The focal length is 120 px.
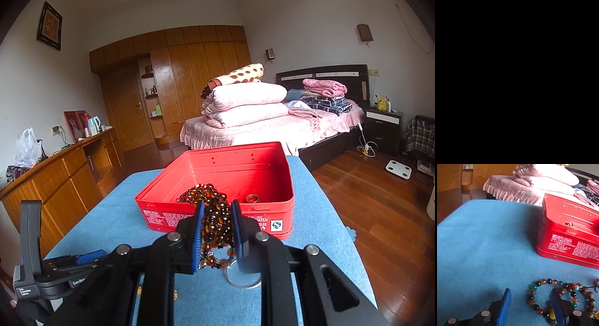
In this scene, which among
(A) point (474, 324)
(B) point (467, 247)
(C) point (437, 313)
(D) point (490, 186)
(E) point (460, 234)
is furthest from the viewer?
(D) point (490, 186)

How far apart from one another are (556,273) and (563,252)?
40 mm

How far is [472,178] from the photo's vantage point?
8.700 feet

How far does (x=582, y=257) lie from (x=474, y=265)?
18.1 centimetres

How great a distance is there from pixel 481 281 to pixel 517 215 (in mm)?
225

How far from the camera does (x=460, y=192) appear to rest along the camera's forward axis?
105.35 inches

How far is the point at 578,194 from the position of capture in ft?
4.191

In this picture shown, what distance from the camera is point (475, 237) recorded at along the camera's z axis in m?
0.219

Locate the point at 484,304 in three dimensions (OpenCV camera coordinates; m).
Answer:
(-0.041, 0.068, 0.121)

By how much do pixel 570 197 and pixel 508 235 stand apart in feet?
3.908

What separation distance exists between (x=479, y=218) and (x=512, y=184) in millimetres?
1087

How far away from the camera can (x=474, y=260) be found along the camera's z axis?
173 millimetres

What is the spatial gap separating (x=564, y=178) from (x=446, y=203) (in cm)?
215.3

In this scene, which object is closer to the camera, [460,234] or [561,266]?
[561,266]

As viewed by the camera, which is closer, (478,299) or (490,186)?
(478,299)

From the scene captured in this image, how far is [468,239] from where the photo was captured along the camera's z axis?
0.701 ft

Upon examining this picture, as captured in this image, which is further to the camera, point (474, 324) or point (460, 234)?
point (460, 234)

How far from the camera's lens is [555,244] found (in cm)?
18.0

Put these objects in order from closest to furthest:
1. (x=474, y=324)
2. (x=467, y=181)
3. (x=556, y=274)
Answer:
(x=474, y=324) → (x=556, y=274) → (x=467, y=181)

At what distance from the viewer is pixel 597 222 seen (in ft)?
1.133

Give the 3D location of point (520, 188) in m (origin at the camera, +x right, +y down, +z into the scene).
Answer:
(0.011, -0.558, 1.056)

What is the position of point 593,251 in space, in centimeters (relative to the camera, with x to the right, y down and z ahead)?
(12.9, 0.8, 16.9)

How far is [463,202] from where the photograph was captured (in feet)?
6.569
